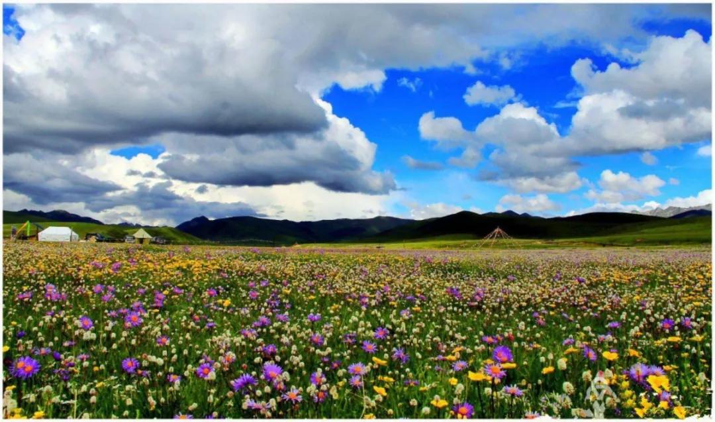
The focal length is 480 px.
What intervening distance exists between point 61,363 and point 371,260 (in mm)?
17836

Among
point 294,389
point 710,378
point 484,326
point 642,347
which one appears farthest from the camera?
point 484,326

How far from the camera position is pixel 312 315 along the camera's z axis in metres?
7.94

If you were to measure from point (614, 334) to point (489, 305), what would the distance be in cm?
292

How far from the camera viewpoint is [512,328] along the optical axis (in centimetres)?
789

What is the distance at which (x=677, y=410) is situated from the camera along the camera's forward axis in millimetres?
3945

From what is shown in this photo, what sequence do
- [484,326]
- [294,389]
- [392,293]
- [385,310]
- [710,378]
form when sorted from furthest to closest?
1. [392,293]
2. [385,310]
3. [484,326]
4. [710,378]
5. [294,389]

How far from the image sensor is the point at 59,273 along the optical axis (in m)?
12.4

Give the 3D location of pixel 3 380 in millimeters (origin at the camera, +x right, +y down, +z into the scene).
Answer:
(-3684, 1765, 4980)

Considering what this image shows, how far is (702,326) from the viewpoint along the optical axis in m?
7.64

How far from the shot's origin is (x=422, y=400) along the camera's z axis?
4.59 meters

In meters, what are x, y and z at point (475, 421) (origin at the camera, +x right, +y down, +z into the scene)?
(0.95, 1.69, 3.86)

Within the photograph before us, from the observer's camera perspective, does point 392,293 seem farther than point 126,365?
Yes

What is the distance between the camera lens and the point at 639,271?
17.3 m

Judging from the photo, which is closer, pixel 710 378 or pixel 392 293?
pixel 710 378

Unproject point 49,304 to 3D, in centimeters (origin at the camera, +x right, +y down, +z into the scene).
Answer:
(-568, 172, 882)

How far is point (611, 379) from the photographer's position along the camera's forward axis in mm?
4371

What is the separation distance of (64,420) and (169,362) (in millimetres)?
1917

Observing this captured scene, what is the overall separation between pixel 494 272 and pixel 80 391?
15.0 metres

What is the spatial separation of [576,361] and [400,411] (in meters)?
2.63

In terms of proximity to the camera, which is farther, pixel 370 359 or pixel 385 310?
pixel 385 310

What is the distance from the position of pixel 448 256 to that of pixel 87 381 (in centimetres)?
2654

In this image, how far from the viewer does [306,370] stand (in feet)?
18.4
